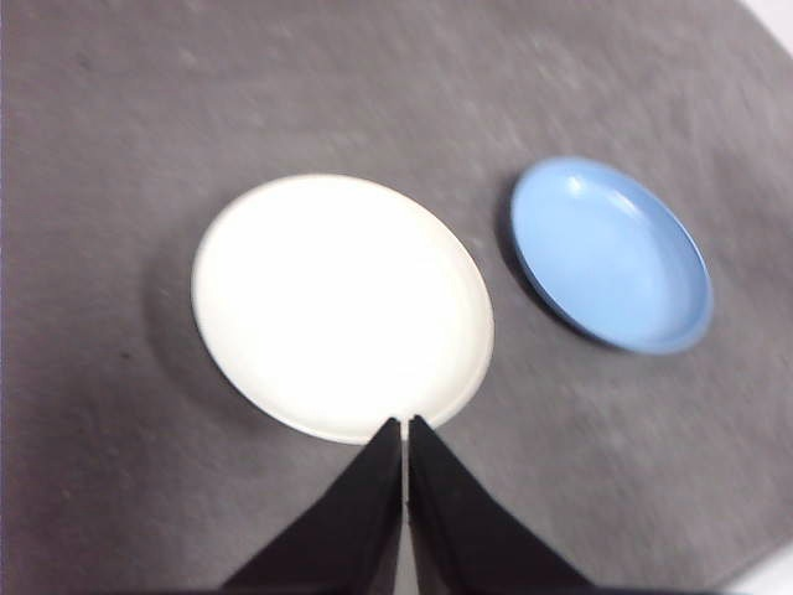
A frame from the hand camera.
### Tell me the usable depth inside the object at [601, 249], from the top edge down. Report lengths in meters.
about 0.018 m

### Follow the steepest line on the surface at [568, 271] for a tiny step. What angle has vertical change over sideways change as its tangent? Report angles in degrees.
about 2 degrees

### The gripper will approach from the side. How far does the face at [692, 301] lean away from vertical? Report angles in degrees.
about 54 degrees

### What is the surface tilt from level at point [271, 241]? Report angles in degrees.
about 27 degrees

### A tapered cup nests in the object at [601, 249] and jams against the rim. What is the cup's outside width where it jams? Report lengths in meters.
about 0.193 m

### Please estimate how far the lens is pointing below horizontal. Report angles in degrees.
about 54 degrees

